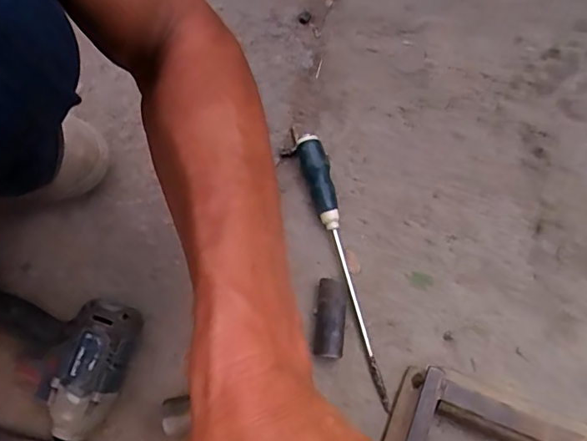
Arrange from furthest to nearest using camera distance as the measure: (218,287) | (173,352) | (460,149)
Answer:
(460,149) → (173,352) → (218,287)

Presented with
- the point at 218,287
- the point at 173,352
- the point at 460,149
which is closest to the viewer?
the point at 218,287

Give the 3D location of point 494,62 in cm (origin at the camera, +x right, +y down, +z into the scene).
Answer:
(23.3, -18.3, 57.8)

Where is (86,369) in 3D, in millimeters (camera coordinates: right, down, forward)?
(-189, 136, 448)

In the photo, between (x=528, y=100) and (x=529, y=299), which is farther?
(x=528, y=100)

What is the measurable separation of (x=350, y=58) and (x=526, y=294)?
32.5 cm

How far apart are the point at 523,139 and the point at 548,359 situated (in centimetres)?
23.7

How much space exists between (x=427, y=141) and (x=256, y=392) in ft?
1.39

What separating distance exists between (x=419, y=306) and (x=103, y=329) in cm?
31.4

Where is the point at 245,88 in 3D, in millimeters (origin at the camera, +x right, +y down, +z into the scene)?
(-28, -78, 292)

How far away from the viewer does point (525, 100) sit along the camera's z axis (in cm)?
57.2

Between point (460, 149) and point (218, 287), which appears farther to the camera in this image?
point (460, 149)

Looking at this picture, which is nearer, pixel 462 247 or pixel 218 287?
pixel 218 287

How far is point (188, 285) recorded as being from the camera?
0.52m

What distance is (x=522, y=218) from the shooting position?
1.781 feet

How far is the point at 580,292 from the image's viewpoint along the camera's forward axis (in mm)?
522

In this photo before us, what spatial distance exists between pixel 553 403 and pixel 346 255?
0.25m

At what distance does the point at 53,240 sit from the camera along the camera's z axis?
0.53 metres

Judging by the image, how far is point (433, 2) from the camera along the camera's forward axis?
597 mm

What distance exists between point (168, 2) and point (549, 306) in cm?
46.6

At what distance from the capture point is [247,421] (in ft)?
0.61

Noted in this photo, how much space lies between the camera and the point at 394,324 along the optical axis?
1.693ft

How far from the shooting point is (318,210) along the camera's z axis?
52.8cm
